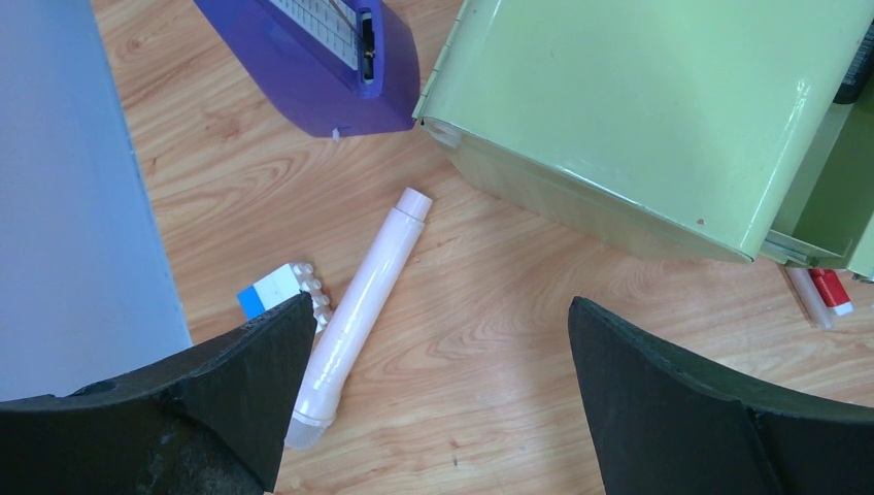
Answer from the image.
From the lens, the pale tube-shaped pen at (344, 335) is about 37 cm away.
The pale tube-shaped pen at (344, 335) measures 3 cm across.
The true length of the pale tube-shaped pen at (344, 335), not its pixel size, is 23 cm.
